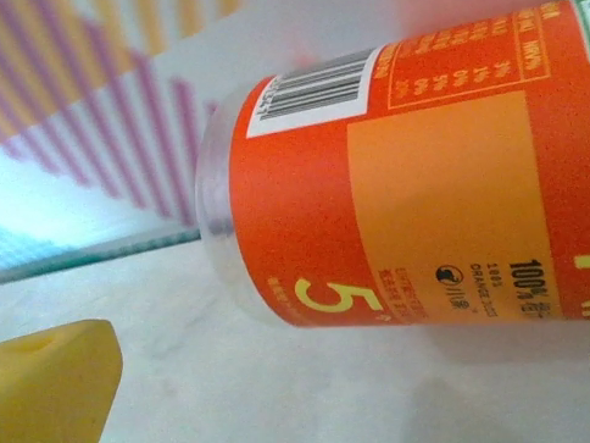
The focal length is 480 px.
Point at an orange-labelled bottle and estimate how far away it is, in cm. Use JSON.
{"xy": [477, 173], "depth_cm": 7.0}
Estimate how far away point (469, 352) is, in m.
0.120
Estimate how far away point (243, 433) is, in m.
0.149
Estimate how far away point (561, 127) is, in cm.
6.6
